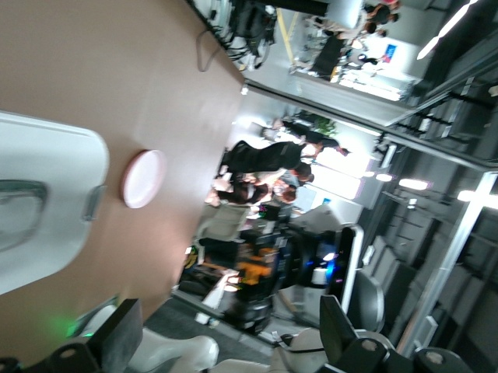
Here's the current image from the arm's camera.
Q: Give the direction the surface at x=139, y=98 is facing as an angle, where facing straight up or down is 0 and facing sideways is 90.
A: 0°
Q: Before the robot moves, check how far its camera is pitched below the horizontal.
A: 10°
